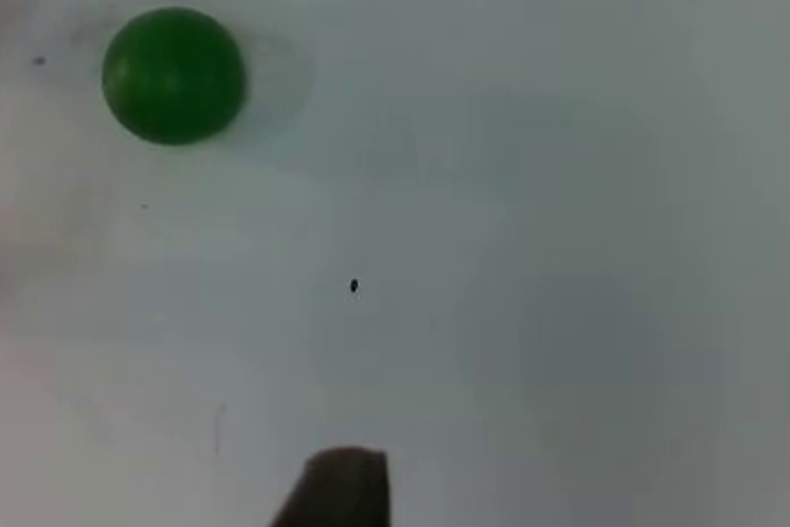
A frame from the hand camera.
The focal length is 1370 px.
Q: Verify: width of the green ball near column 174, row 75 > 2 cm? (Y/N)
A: Y.
